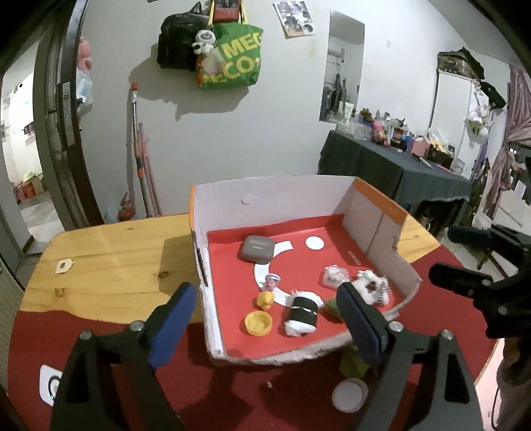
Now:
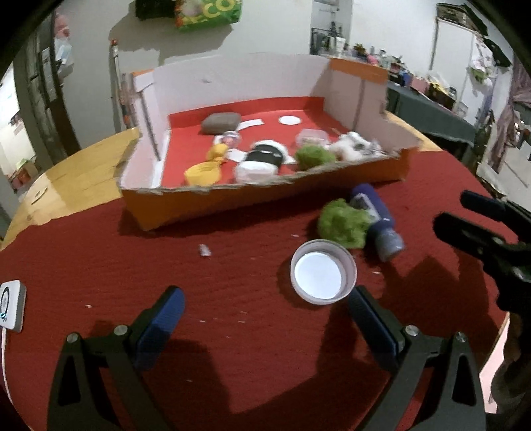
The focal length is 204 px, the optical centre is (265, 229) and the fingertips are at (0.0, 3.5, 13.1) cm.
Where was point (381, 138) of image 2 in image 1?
[390, 274]
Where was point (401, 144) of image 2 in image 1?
[405, 282]
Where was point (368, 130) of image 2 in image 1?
[380, 261]
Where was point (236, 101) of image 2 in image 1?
[270, 223]
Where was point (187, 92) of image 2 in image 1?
[227, 212]
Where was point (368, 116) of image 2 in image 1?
[382, 247]
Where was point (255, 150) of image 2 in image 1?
[298, 306]
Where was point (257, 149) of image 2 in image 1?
[299, 305]
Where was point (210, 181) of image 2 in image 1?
[266, 332]
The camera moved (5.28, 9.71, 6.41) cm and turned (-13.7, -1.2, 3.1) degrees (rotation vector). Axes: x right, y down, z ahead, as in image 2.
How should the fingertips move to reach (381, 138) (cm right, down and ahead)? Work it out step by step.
Same point in image 1: (390, 274)
Lens distortion: too large to triangulate
Depth ≈ 20.3 cm
Right of the camera ≈ 14.3 cm
Down from the camera ≈ -11.2 cm
Offset = (right, down, depth) - fingertips = (14.3, -11.2, 20.3) - (0.0, 3.5, 13.1) = (14.3, -14.7, 7.2) cm
Between the fingers? no
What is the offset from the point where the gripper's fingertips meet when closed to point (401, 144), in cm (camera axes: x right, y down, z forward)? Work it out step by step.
Same point in image 1: (405, 282)
Lens distortion: too large to triangulate
Depth ≈ 17.6 cm
Right of the camera ≈ 15.1 cm
Down from the camera ≈ -9.5 cm
Offset = (right, down, depth) - fingertips = (15.1, -9.5, 17.6) - (0.0, 3.5, 13.1) = (15.1, -13.0, 4.5) cm
Between the fingers? no
